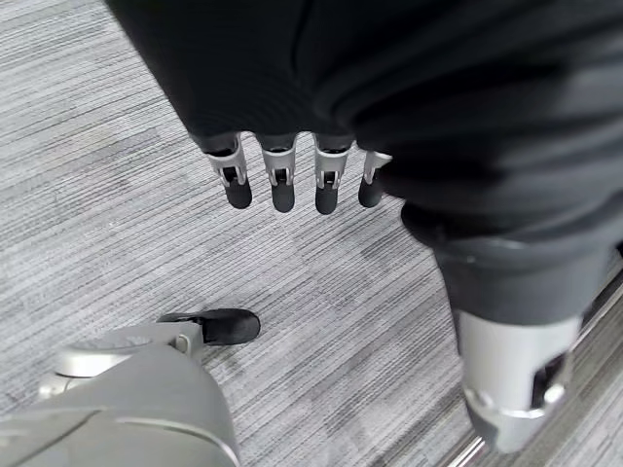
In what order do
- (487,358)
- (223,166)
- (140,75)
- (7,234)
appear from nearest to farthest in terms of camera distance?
(487,358), (223,166), (7,234), (140,75)

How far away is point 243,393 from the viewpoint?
56.6cm

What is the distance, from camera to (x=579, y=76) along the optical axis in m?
0.031

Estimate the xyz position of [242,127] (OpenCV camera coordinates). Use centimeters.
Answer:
(-1.9, -3.0, 7.4)

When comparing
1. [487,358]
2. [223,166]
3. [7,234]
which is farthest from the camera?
[7,234]

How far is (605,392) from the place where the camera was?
2.630ft

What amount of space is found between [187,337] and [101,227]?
1.032ft

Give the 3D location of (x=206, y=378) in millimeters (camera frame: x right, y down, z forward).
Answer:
(-87, 99, 232)

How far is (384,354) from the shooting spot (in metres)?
0.655

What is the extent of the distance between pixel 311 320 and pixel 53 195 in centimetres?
52.0

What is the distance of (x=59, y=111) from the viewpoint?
0.552 m

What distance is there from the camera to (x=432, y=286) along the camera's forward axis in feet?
2.337

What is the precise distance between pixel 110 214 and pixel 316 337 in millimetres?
451

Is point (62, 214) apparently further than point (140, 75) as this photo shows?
No

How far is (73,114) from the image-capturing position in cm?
55.8

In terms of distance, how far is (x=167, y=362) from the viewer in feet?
0.792

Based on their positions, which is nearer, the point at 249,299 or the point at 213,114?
the point at 213,114

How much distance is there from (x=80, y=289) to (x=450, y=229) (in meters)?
0.642

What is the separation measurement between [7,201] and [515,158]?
728 millimetres

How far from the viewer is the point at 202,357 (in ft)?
1.824

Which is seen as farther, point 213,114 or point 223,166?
point 223,166

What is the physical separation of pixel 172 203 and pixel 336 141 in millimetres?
541

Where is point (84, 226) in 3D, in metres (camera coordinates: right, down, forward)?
(-0.417, -0.043, 0.536)
